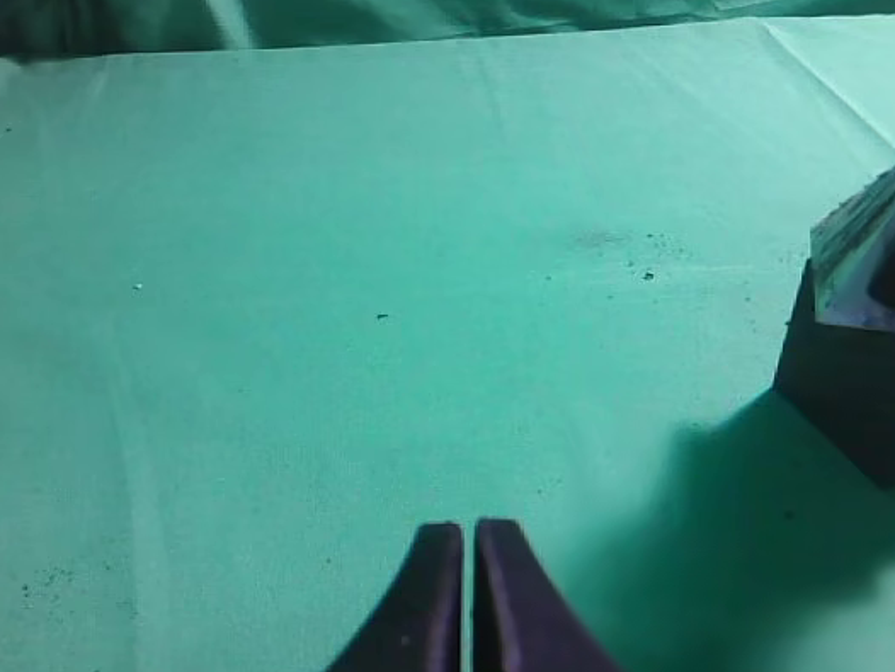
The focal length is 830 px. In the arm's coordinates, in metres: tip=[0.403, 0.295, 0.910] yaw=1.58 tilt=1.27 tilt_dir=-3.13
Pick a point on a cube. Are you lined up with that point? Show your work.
Cube: at (882, 402)
Where the gripper would land, going straight down: below the picture
Error right in the picture ≈ 0.133 m
Error up in the picture ≈ 0.133 m
Picture right, in the arm's axes = (cos(yaw), sin(yaw)) = (cos(1.58), sin(1.58)) = (-0.009, 1.000)
Picture up, in the arm's axes = (-sin(yaw), cos(yaw)) = (-1.000, -0.009)
Move = error right × picture right + error up × picture up = 0.133 × (-0.009, 1.000) + 0.133 × (-1.000, -0.009) = (-0.134, 0.132) m
Goal = tip + move = (0.403, 0.295) + (-0.134, 0.132) = (0.269, 0.427) m
Distance to move = √((-0.134)² + 0.132²) = 0.188 m
Lined up (within 0.02 m)? 0.188 ≥ 0.02, so no
